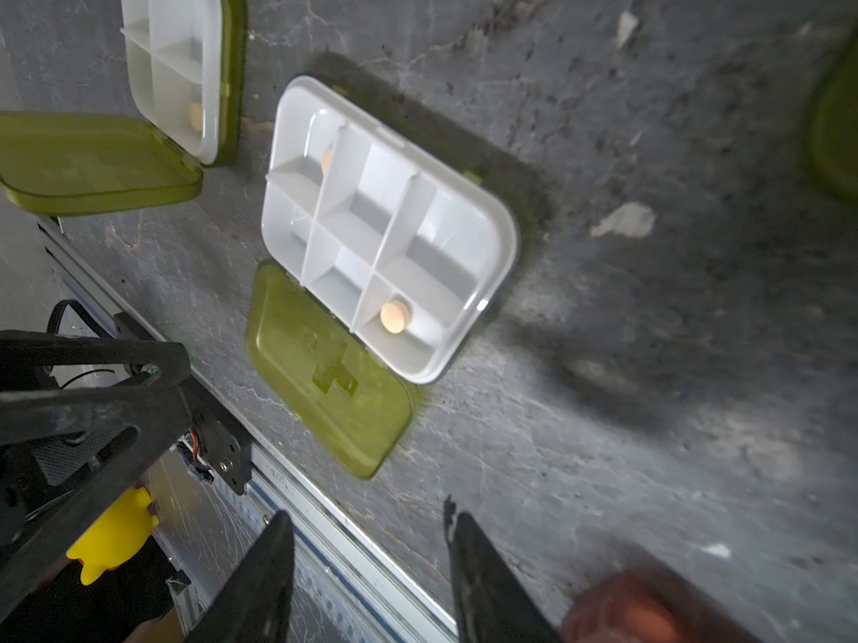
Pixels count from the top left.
- fingertips to the green lid at (x=354, y=403) along approach axis: 0.078 m
- the white tray at (x=433, y=260) fingertip range: 0.080 m
- the green lid at (x=354, y=403) lateral side: left
